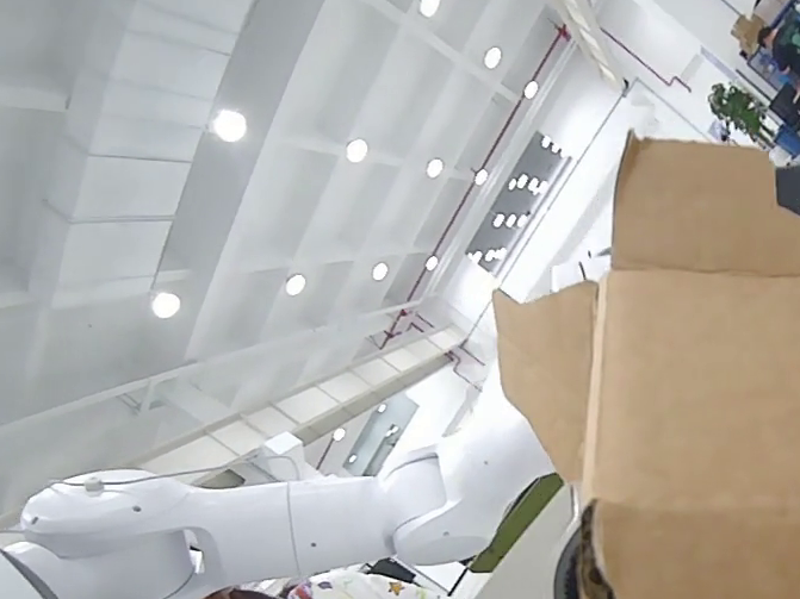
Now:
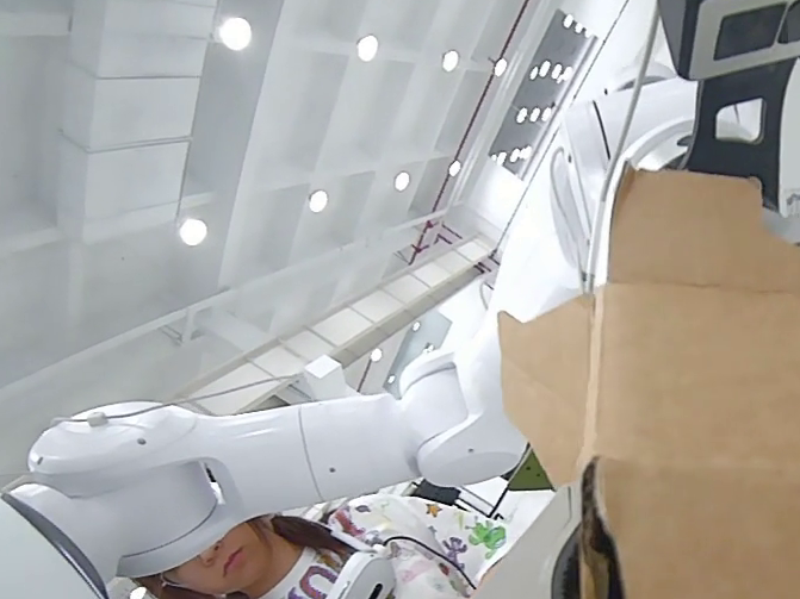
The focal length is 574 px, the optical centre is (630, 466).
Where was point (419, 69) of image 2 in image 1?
[404, 173]
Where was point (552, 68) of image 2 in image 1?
[529, 181]
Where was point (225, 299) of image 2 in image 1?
[190, 371]
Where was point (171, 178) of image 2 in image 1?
[150, 252]
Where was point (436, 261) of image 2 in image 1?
[407, 347]
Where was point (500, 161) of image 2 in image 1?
[475, 259]
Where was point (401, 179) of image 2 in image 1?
[379, 269]
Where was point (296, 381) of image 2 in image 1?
[254, 456]
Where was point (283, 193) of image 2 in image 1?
[261, 275]
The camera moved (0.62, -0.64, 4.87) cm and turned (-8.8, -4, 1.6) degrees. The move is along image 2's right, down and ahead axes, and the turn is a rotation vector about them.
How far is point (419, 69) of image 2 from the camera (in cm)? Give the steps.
Match in image 1: (404, 173)
Lens distortion: too large to triangulate
Estimated depth: about 496.6 cm
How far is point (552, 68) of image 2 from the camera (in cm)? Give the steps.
Match in image 1: (529, 181)
Lens distortion: small
Without the rotation = (529, 181) rotated by (8.8, 4, -1.6) degrees = (553, 68)
Shift in x = 553 - 552 = 1 px, too small to triangulate
Estimated depth: about 529.9 cm
